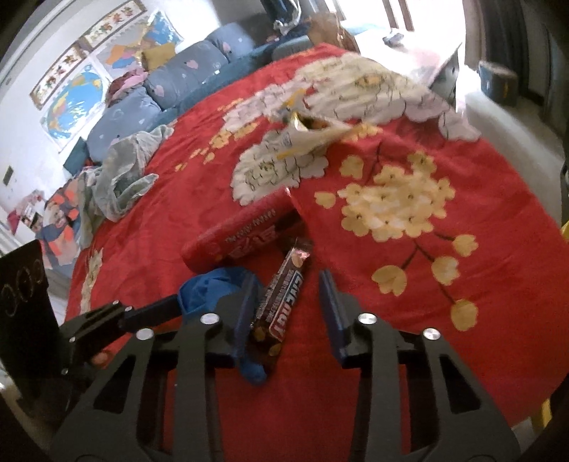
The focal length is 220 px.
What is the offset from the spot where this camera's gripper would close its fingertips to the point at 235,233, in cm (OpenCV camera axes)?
(-3.2, -3.2, 1.0)

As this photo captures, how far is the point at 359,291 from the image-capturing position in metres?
0.112

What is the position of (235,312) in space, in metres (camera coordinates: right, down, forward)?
(-0.020, 0.035, 0.083)

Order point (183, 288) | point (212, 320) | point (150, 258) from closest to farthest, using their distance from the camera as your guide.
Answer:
1. point (212, 320)
2. point (183, 288)
3. point (150, 258)

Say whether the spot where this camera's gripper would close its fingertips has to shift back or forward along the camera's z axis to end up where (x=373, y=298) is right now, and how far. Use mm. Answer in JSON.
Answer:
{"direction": "back", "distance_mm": 23}

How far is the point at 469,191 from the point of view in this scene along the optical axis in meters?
0.110

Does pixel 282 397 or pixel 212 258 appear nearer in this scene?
pixel 282 397

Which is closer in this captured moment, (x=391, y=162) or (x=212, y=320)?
(x=212, y=320)

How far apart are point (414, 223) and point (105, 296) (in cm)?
36.7

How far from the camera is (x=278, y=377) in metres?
0.101

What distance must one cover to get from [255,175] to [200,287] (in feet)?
0.401

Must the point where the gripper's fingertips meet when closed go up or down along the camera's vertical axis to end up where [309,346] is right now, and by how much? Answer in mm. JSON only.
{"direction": "down", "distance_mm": 29}

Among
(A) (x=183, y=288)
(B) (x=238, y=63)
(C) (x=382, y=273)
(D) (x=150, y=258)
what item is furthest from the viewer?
(B) (x=238, y=63)

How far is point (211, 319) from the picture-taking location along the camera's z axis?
76 mm

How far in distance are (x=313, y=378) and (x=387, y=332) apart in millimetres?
53

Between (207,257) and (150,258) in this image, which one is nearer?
(207,257)

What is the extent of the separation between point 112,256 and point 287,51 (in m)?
1.889

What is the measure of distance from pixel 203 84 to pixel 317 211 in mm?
2098

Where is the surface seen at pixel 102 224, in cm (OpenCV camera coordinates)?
(-42.4, -0.5, 38.3)

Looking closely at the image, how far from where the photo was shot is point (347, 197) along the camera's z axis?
149mm

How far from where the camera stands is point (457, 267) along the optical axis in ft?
0.300

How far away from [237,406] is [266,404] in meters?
0.020

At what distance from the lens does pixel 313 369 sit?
0.097 m

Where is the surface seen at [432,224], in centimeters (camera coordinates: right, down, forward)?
(9.0, -0.1, 11.1)

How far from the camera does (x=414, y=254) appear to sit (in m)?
0.108

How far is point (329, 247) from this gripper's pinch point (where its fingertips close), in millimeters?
36

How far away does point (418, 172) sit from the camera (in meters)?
0.135
